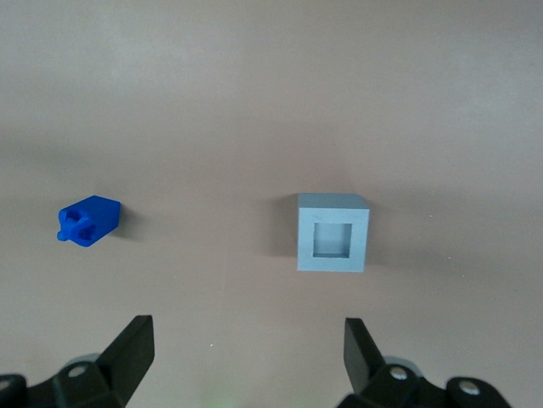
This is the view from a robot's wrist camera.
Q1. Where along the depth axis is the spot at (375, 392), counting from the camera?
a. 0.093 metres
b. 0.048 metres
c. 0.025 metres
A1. a

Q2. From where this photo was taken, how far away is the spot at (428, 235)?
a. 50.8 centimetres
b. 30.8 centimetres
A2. a

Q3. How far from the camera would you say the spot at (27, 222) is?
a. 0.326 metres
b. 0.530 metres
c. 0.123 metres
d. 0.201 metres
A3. b

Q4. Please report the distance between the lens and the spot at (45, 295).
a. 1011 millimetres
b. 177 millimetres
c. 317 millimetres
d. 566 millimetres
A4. d

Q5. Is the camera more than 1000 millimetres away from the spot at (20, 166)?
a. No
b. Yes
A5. a

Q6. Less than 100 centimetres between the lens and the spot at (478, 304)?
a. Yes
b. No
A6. a

